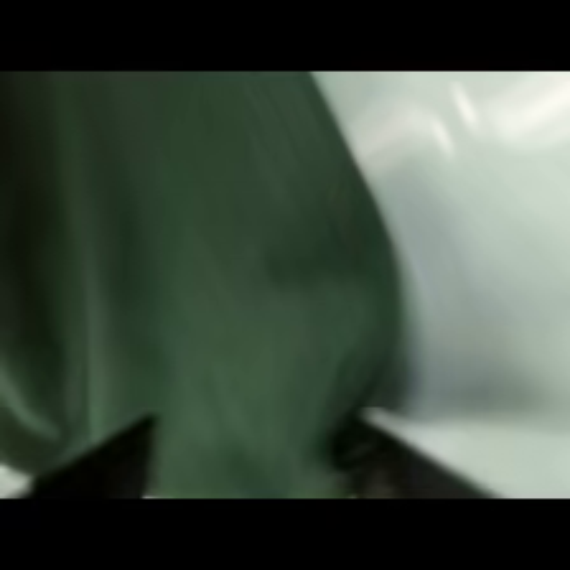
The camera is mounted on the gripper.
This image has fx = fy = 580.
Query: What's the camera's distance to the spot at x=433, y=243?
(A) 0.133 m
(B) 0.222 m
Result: A
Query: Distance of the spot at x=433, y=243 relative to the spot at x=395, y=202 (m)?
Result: 0.013 m
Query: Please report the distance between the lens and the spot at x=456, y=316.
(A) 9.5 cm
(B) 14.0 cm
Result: B
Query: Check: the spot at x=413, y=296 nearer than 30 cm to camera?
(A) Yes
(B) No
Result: A
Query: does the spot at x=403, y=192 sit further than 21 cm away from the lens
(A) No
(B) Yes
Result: A
